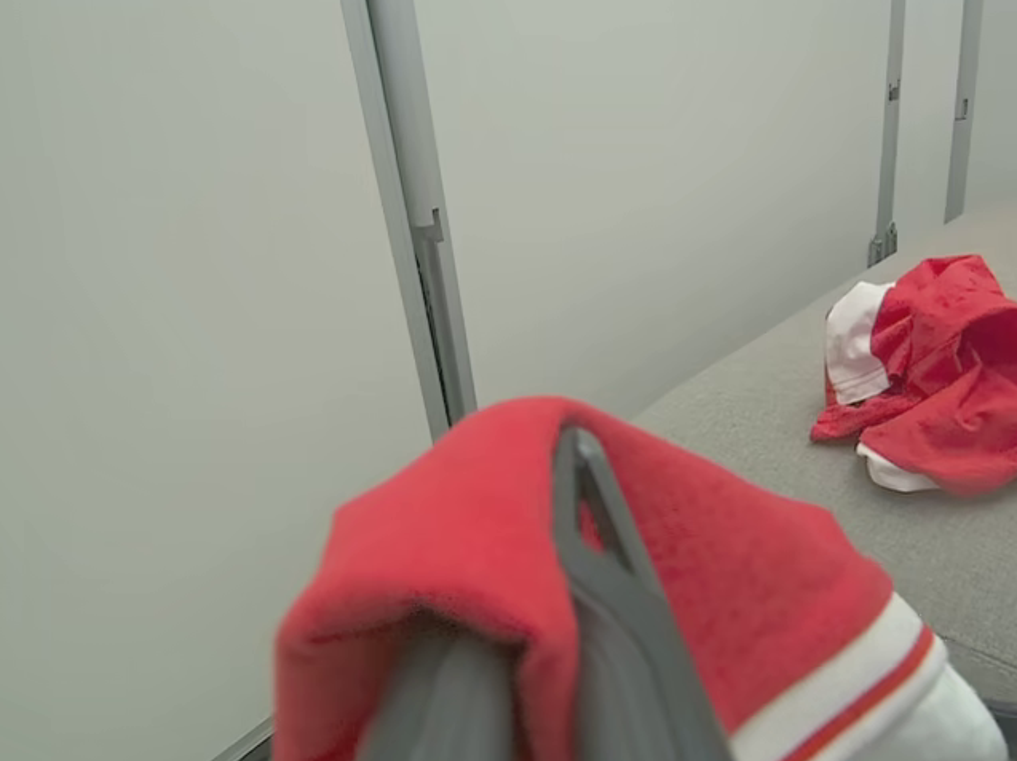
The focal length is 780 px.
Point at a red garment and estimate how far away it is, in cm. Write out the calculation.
Location: (984, 414)
Edge pixels: (933, 479), (1005, 294)
Size in pixels = sqrt((1005 - 933)**2 + (479 - 294)**2) = 199 px
Real size ~ 12.5 cm
Depth = focal length * real size / size in pixels = 780 * 12.5 / 199 = 49.0 cm
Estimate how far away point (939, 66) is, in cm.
137.3
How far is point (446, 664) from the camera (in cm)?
6.6
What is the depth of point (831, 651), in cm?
13.3
